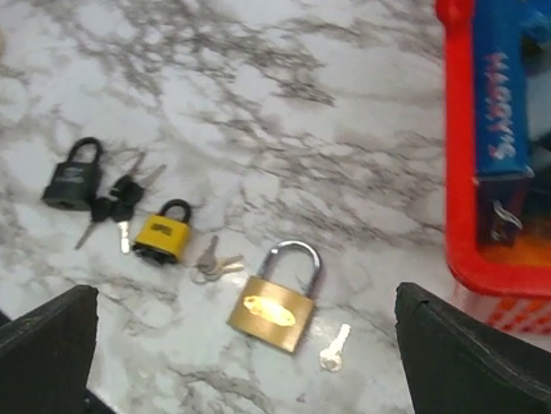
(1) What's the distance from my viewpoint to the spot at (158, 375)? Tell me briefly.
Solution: Around 0.471m.
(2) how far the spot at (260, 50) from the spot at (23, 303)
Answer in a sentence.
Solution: My estimate is 0.384m.
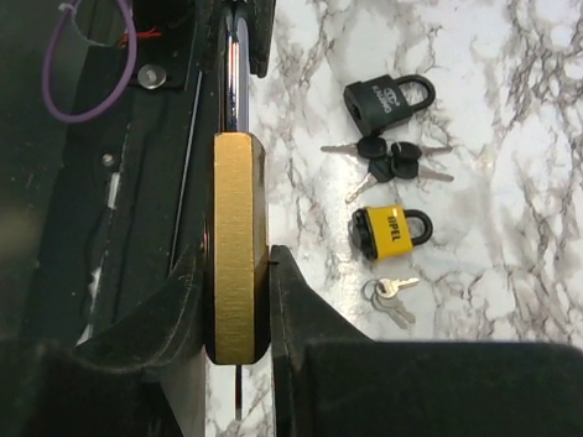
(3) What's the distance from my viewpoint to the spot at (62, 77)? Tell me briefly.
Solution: Around 0.498m.
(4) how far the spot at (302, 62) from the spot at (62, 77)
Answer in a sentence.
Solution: My estimate is 0.258m.
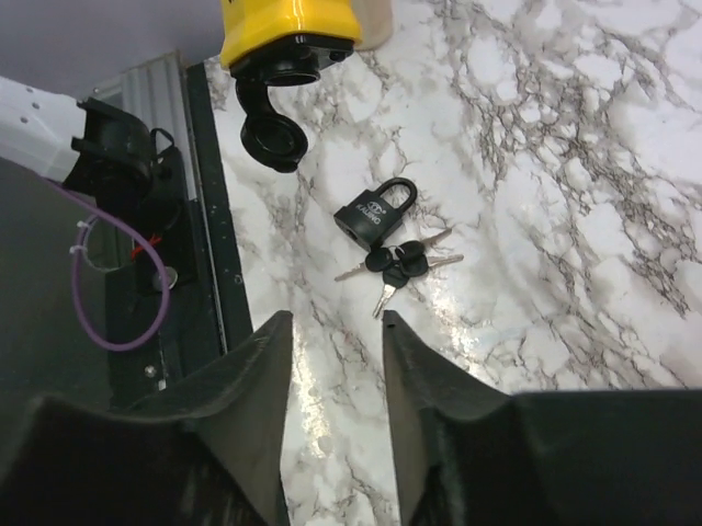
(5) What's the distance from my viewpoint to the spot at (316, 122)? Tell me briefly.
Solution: Around 0.537m.
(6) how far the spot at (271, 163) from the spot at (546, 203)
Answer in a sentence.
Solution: My estimate is 0.365m.
